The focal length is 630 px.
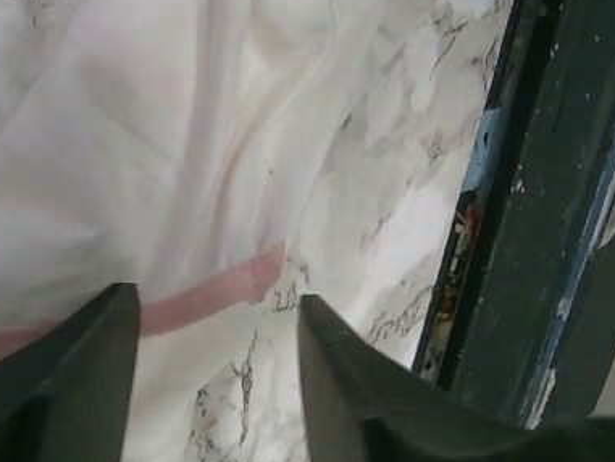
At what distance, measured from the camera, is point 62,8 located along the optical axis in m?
0.136

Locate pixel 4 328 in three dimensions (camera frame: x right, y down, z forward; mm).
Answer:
(-64, 21, 127)

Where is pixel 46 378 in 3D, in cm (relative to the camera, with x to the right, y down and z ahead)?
(-3.8, 2.1, 8.7)

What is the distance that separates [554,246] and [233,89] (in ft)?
0.647

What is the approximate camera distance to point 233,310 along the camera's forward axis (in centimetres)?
16.9

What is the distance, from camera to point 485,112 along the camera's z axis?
0.243m

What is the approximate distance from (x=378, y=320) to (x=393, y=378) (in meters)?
0.143

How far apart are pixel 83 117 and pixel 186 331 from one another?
6.4cm

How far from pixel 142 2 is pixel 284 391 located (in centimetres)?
14.2

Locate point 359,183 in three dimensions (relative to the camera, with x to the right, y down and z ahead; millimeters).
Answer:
(16, -15, 207)

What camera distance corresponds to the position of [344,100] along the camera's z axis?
164mm

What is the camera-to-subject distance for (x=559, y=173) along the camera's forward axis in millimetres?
271

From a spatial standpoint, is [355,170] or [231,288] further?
[355,170]

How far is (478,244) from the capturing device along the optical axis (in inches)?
10.57

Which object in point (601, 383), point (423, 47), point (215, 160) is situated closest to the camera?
point (215, 160)

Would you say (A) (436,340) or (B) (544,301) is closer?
(A) (436,340)

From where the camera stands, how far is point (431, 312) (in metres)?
0.256

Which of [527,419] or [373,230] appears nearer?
[373,230]

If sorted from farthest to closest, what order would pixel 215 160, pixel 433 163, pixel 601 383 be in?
pixel 601 383 → pixel 433 163 → pixel 215 160

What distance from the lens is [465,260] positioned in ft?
0.876

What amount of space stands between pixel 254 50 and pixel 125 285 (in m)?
0.060

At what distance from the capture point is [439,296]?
0.840ft
